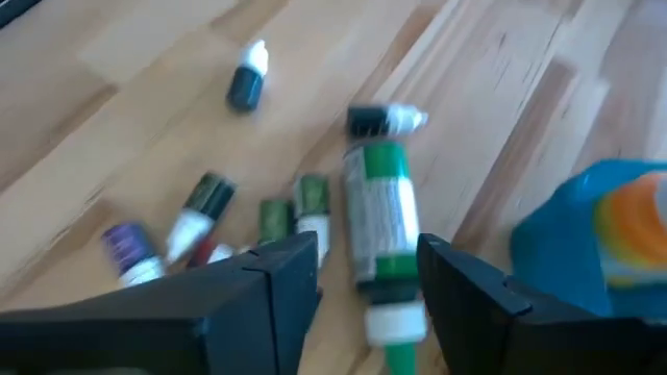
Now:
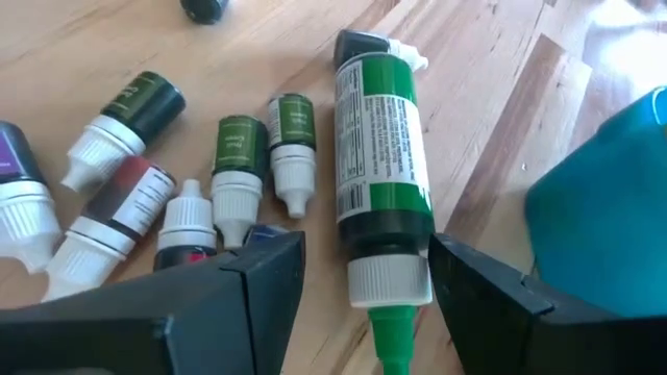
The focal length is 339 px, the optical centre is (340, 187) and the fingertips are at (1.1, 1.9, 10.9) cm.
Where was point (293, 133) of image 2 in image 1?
[312, 207]
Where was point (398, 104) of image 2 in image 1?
[393, 184]
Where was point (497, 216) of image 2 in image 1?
[488, 248]
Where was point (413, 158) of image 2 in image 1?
[405, 228]
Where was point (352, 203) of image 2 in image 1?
[363, 268]
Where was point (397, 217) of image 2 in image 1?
[396, 277]
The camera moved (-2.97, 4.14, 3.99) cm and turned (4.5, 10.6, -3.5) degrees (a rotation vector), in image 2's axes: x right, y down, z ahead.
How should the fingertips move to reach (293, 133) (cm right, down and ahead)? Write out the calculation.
Match in image 1: (312, 207)
Lens distortion: small
Without the rotation = (312, 207) rotated by (-4.5, -10.6, 3.5) degrees = (245, 231)
Parallax in y = 231 − 133 = 98 px
Pixels from centre = 231 − 187 = 44 px
Depth = (focal length × move down − pixels from centre × move ahead) ÷ parallax = (339 × 4.14 − 44 × 3.99) ÷ 98 = (1403.46 − 175.56) ÷ 98 = 1227.9 ÷ 98 = 12.5 cm
Right of the camera = (x − centre x) × depth ÷ focal length = (293 − 340) × 12.5 ÷ 339 = -1.7 cm
Down from the camera = (y − centre y) × depth ÷ focal length = (133 − 187) × 12.5 ÷ 339 = -2.0 cm
From the fingertips = (right, down, depth) − fingertips = (-1.7, -2.0, 12.5) − (1.1, 1.9, 10.9) = (-2.8, -3.9, 1.6) cm
If I closed now, would that point be between the fingertips? no
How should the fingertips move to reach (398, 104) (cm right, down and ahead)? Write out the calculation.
Match in image 1: (393, 184)
Lens distortion: small
Without the rotation = (393, 184) rotated by (-4.5, -10.6, 3.5) degrees = (329, 212)
Parallax in y = 212 − 104 = 108 px
Pixels from centre = 212 − 187 = 25 px
Depth = (focal length × move down − pixels from centre × move ahead) ÷ parallax = (339 × 4.14 − 25 × 3.99) ÷ 108 = (1403.46 − 99.75) ÷ 108 = 1303.71 ÷ 108 = 12.1 cm
Right of the camera = (x − centre x) × depth ÷ focal length = (398 − 340) × 12.1 ÷ 339 = 2.1 cm
Down from the camera = (y − centre y) × depth ÷ focal length = (104 − 187) × 12.1 ÷ 339 = -3.0 cm
From the fingertips = (right, down, depth) − fingertips = (2.1, -3.0, 12.1) − (1.1, 1.9, 10.9) = (1.0, -4.9, 1.2) cm
If I closed now, would that point be between the fingertips? no
